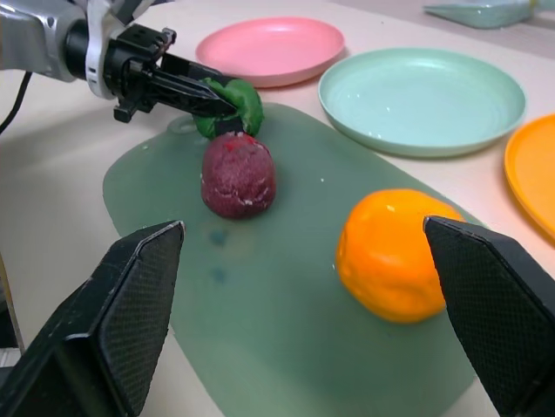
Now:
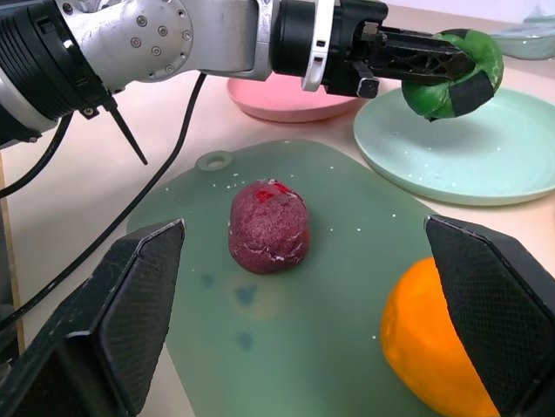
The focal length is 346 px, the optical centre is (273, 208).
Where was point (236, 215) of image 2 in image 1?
[207, 164]
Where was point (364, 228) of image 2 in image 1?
[326, 178]
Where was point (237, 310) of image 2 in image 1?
[211, 251]
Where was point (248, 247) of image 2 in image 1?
[219, 191]
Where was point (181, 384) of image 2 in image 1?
hidden
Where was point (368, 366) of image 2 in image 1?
[327, 289]
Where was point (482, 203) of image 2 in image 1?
[431, 154]
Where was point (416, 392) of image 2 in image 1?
[364, 301]
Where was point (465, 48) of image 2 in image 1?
moved
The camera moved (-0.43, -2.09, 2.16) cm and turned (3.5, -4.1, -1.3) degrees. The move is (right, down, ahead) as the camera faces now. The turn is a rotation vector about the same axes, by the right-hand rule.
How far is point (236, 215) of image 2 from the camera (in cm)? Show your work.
Same point in image 1: (207, 164)
Lens distortion: small
Corrected for the turn = (207, 164) rotated by (-3.5, 4.1, 1.3) degrees = (233, 185)
Shift in y = 185 - 215 = -30 px
Pixels from centre = 185 - 208 = -23 px
Depth = (focal length * move down - pixels from centre * move ahead) / shift = (346 * (-2.09) - (-23) * 2.16) / (-30) = (-723.14 - (-49.68)) / (-30) = -673.46 / (-30) = 22.4 cm
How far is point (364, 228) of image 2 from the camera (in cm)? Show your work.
Same point in image 1: (326, 178)
Lens distortion: small
Corrected for the turn = (326, 178) rotated by (-3.5, 4.1, 1.3) degrees = (352, 200)
Shift in y = 200 - 228 = -28 px
Pixels from centre = 200 - 208 = -8 px
Depth = (focal length * move down - pixels from centre * move ahead) / shift = (346 * (-2.09) - (-8) * 2.16) / (-28) = (-723.14 - (-17.28)) / (-28) = -705.86 / (-28) = 25.2 cm
